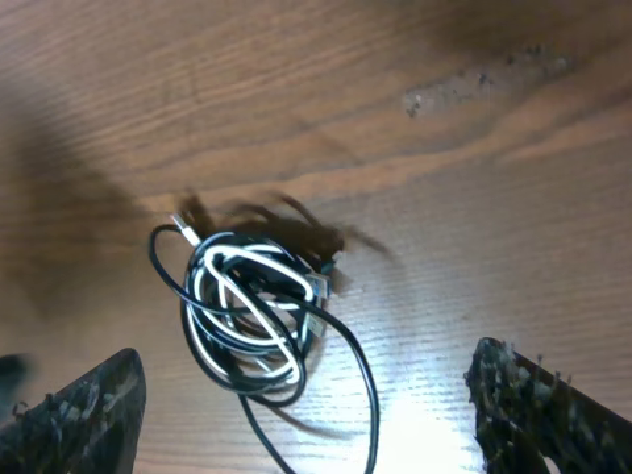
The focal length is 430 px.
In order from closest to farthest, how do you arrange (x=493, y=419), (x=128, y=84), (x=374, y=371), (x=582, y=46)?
(x=493, y=419)
(x=582, y=46)
(x=374, y=371)
(x=128, y=84)

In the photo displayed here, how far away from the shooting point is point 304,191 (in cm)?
26.4

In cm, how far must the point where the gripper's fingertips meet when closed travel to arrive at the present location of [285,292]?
16.6

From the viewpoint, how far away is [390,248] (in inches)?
9.96

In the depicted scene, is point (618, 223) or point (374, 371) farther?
point (374, 371)

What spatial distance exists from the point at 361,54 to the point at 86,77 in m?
0.200

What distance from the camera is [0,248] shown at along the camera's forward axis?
13.40 inches

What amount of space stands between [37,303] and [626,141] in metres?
0.410

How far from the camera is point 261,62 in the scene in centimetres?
26.3

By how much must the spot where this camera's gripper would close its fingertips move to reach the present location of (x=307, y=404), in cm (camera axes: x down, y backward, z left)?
(7.5, -18.3, 0.1)

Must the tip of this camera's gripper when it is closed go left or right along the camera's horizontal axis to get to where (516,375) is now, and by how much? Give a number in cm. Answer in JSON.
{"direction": "right", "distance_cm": 4.3}

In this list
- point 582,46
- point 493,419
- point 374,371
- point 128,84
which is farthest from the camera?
point 128,84

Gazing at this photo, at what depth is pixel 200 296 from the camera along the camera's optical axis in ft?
0.881

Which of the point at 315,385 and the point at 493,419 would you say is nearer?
the point at 493,419

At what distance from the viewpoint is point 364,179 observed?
9.96 inches

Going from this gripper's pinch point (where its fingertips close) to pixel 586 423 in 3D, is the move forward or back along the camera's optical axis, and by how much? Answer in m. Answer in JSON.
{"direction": "back", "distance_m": 0.028}

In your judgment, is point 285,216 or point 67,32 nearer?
point 285,216

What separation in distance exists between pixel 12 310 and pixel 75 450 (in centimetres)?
35.1

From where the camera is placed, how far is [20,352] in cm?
34.6

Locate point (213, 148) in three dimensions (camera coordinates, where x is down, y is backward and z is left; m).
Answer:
(-0.058, -0.278, 0.067)

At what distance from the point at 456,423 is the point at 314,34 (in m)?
0.243

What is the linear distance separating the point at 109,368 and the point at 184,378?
239 millimetres

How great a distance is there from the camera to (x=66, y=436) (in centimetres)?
6.4

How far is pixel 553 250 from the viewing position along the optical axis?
23.0cm

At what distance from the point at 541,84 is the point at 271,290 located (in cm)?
18.4

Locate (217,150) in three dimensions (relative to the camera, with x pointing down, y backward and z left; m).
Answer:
(-0.057, -0.277, 0.065)

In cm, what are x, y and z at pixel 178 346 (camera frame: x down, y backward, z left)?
(7.9, -30.1, 9.9)
